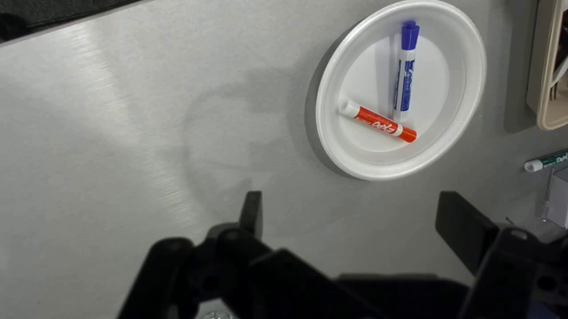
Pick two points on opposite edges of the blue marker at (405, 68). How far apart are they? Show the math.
Real size ≈ 12.2 cm
Edges: (399, 122), (411, 21)
Size in the image = √((411 - 399)² + (122 - 21)²) = 102 px
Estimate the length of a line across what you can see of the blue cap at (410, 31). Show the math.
Real size ≈ 3.0 cm
Edges: (410, 21), (410, 49)
Size in the image = 49 - 21 = 28 px
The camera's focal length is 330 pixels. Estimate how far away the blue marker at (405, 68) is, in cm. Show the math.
Distance from the camera = focal length × real size / size in the image = 330 × 12.2 / 102 = 39.5 cm
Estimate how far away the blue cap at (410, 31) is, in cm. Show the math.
Distance from the camera = focal length × real size / size in the image = 330 × 3.0 / 28 = 35.4 cm
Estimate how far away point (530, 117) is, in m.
0.498
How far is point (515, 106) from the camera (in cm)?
47.8
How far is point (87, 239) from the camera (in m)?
0.401
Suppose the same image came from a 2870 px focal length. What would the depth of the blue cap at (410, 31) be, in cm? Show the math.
Distance from the camera = focal length × real size / size in the image = 2870 × 3.0 / 28 = 307.5 cm
